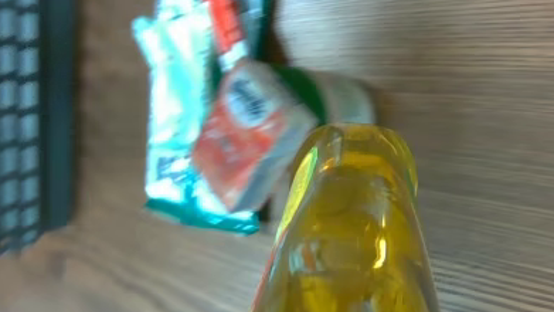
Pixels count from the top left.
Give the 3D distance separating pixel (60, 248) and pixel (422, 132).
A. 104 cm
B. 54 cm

B

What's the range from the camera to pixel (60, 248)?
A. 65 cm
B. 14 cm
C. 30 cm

A

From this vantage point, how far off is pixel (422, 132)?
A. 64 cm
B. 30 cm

B

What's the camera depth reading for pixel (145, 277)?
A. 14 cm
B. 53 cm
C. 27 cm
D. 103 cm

B

